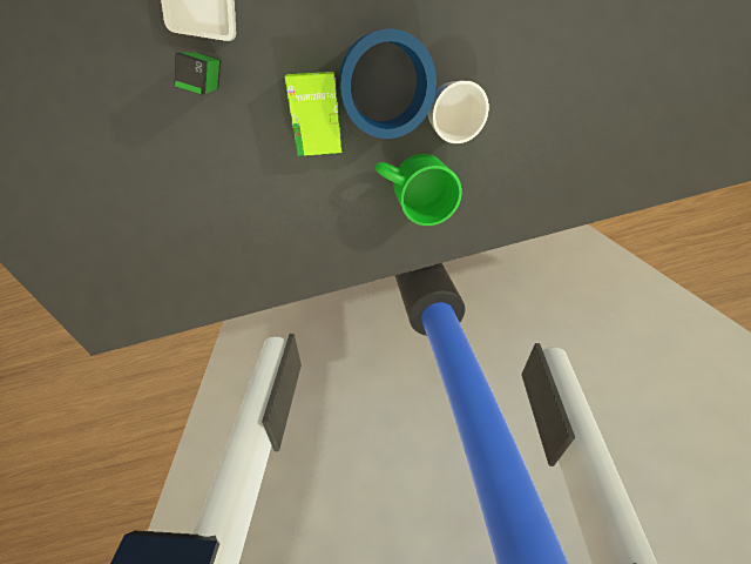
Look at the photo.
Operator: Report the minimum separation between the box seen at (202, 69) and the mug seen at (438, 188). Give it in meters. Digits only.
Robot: 0.179
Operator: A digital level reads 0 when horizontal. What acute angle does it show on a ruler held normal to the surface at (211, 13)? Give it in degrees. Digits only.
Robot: 90
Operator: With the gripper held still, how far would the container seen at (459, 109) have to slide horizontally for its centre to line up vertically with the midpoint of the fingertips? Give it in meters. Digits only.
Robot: 0.123
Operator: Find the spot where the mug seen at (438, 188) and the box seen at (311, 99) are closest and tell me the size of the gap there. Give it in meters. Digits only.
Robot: 0.041
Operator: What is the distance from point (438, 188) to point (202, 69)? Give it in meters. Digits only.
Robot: 0.284
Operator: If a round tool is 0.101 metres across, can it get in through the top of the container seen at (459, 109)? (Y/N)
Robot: N
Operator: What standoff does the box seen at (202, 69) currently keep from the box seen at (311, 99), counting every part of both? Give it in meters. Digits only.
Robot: 0.065
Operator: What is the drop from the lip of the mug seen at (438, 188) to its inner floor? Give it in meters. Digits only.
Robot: 0.054
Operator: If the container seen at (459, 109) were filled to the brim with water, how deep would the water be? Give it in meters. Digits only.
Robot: 0.035
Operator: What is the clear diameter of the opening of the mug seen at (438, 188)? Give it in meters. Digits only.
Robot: 0.065
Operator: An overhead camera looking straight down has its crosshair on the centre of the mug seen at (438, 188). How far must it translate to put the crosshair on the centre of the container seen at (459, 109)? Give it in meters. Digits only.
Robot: 0.089
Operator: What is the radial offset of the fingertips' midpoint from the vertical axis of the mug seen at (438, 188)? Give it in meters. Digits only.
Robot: 0.113
